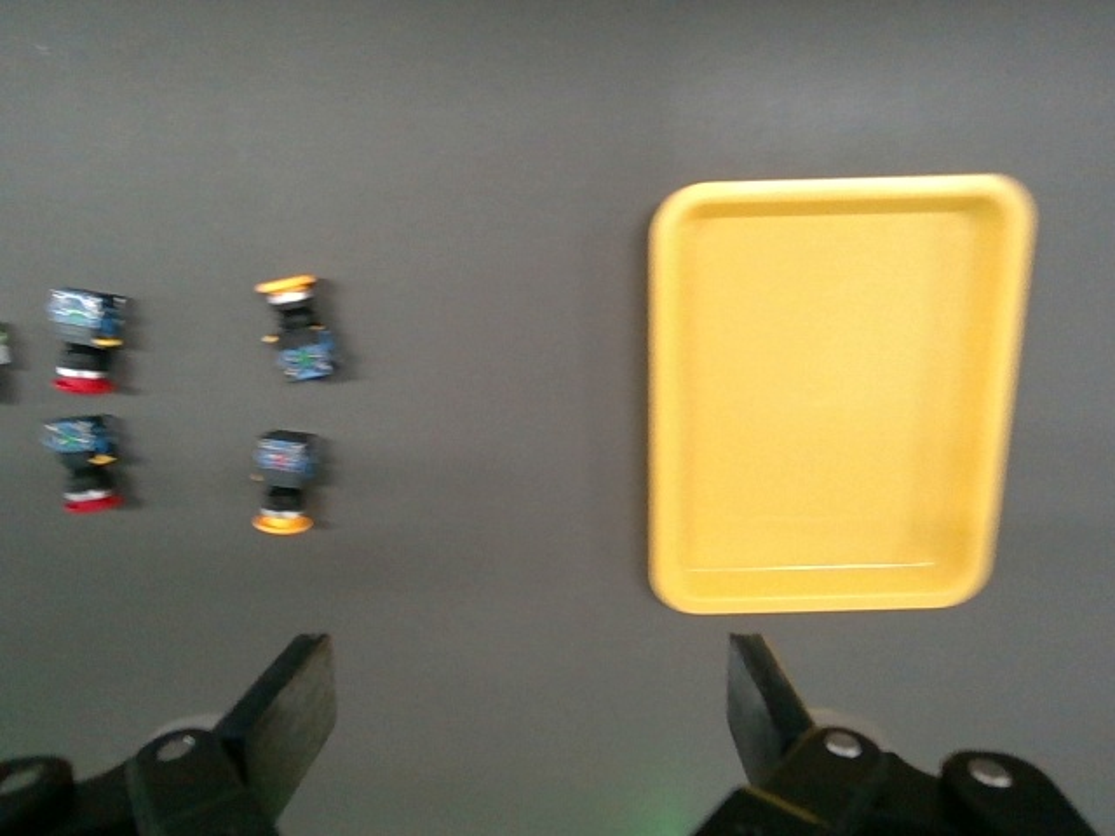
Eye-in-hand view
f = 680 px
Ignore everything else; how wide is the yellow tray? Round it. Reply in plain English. I'd estimate 27 centimetres.
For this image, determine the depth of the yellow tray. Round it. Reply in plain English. The depth is 51 centimetres.
